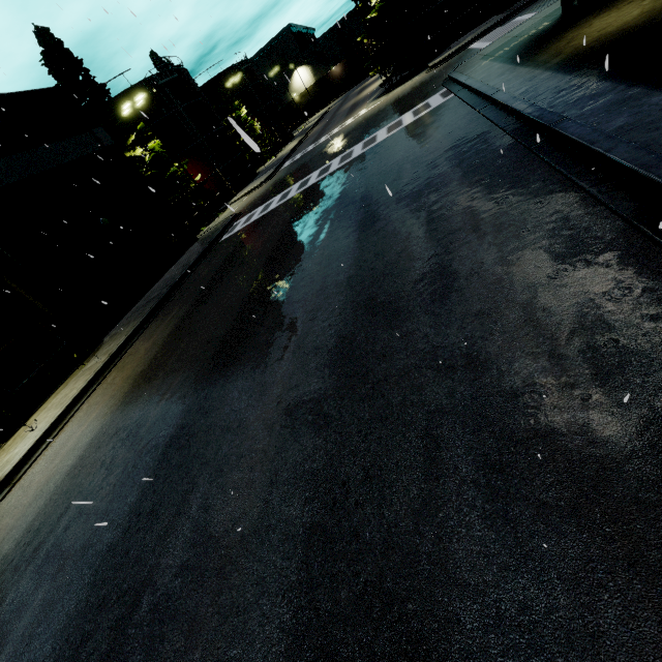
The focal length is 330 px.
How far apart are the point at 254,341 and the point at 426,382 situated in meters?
4.51

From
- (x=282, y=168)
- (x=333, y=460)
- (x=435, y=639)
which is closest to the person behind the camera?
(x=435, y=639)

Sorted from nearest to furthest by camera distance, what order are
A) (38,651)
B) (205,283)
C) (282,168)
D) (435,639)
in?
(435,639), (38,651), (205,283), (282,168)

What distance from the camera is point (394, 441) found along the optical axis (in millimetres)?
3695

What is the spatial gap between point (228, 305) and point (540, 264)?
8.52m

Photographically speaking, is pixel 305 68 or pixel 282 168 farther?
pixel 305 68

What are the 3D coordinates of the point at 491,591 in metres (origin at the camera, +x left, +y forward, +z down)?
(-1.16, 2.38, 1.87)

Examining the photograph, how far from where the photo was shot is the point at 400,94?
23719mm

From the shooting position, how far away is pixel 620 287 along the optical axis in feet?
11.6

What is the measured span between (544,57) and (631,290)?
1097 centimetres

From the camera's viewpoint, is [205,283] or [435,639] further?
[205,283]

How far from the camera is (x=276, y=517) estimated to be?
381 cm

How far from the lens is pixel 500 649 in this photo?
2.16m

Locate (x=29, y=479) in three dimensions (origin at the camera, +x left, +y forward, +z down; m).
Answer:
(8.16, 8.96, 4.02)

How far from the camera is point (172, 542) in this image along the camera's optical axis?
4426 millimetres

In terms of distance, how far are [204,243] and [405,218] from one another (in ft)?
56.7

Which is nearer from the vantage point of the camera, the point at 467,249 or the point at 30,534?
the point at 467,249

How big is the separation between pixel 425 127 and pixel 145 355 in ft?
44.4

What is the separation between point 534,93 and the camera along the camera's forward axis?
27.5 feet

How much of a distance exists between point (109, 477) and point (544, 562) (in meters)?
7.47

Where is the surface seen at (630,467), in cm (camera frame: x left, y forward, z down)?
(-222, 246, 101)

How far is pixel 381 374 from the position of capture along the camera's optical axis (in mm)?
4555

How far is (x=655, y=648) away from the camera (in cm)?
185
